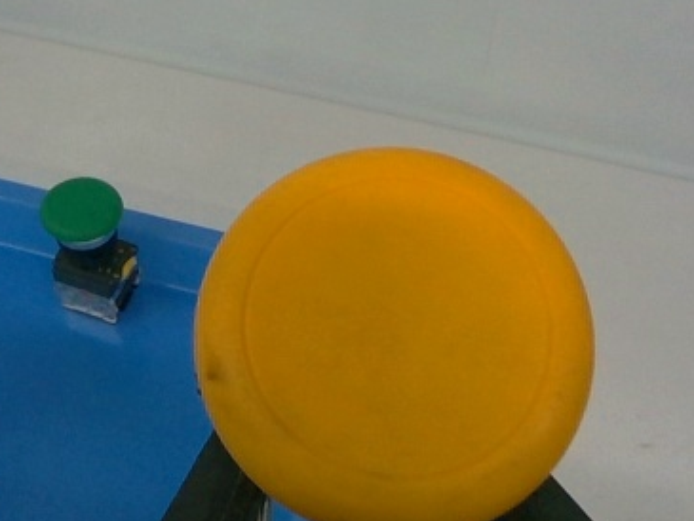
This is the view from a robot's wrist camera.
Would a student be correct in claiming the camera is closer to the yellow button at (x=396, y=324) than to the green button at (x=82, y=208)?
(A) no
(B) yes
(B)

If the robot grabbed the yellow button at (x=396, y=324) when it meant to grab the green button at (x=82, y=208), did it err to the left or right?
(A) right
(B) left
(A)

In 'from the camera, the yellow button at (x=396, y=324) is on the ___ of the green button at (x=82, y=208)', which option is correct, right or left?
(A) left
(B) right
(B)

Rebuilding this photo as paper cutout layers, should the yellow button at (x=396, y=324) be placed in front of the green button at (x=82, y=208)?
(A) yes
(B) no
(A)

